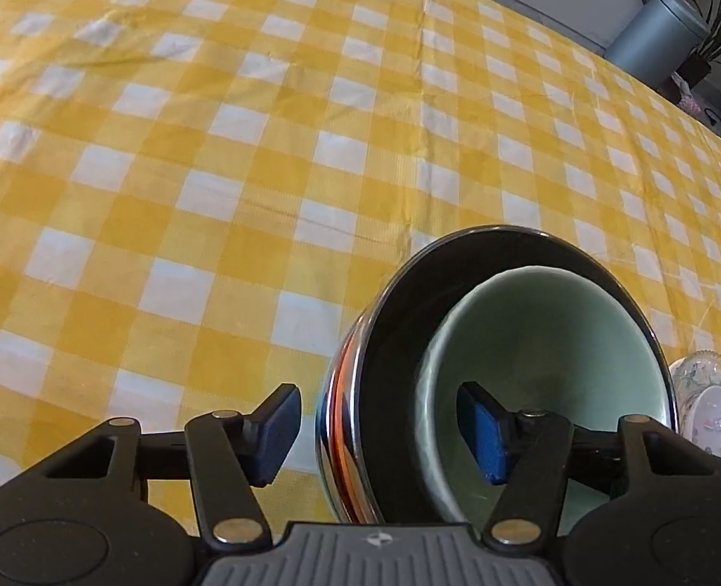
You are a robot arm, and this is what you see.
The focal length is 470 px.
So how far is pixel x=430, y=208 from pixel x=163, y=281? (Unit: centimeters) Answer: About 15.2 centimeters apart.
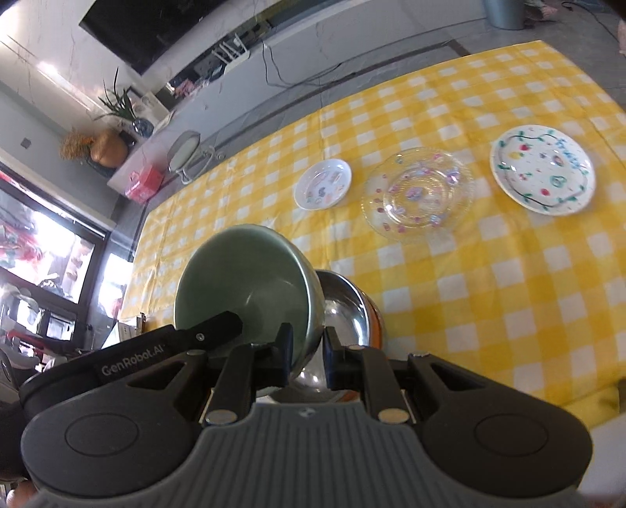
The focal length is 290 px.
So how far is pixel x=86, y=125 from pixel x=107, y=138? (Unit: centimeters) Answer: About 29.0 centimeters apart.
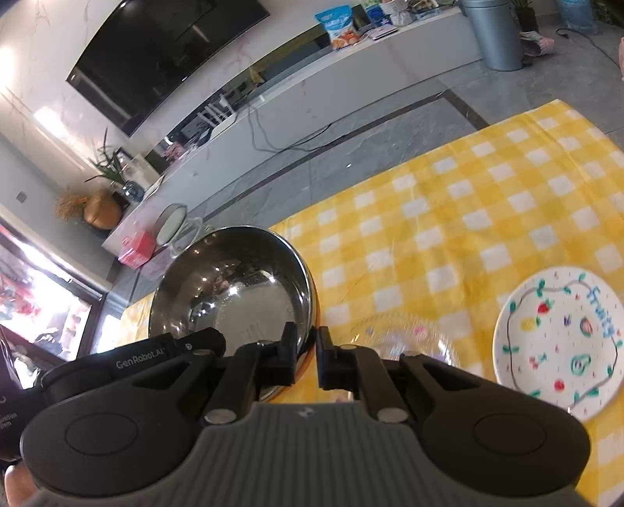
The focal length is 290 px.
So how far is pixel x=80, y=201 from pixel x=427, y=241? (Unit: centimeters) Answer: About 256.7 centimeters apart.
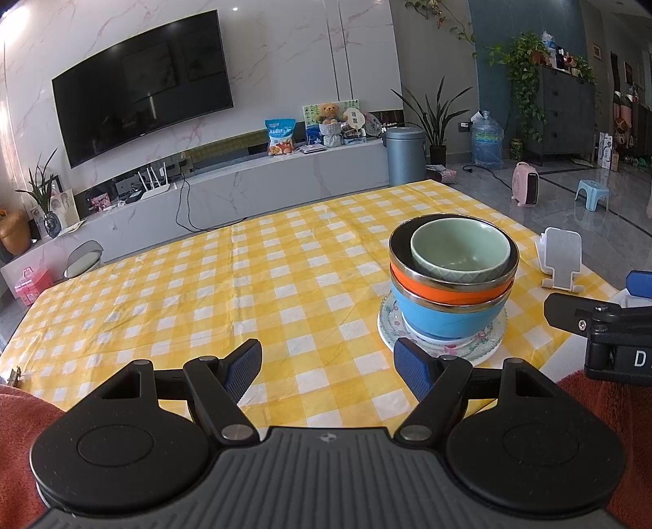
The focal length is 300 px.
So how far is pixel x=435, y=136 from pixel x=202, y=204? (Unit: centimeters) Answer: About 160.7 centimeters apart.
